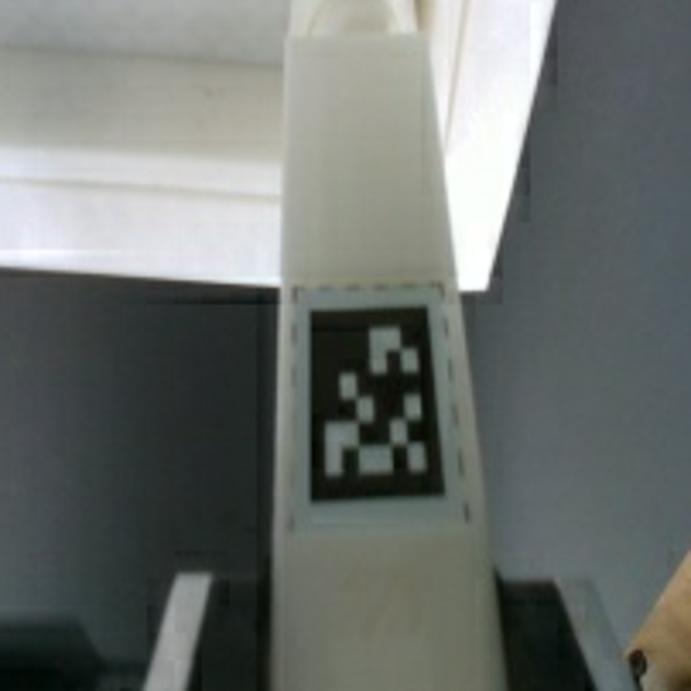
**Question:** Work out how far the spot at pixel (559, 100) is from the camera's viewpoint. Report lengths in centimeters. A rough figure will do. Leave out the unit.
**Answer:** 18

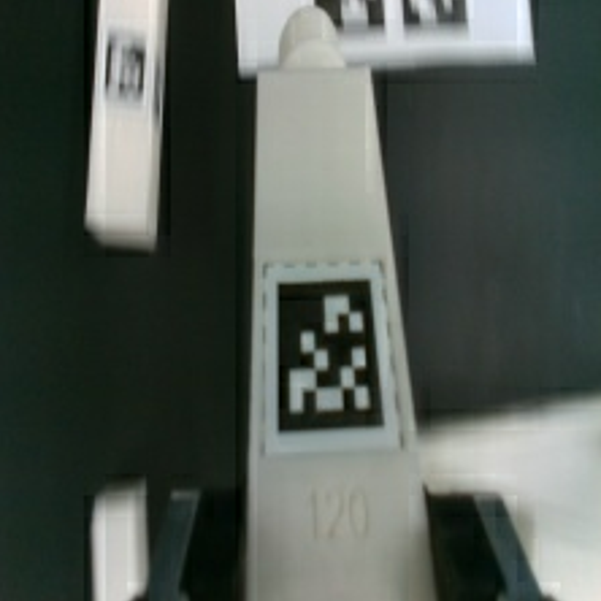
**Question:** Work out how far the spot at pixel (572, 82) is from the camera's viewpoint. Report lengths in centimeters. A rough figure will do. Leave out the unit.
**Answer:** 31

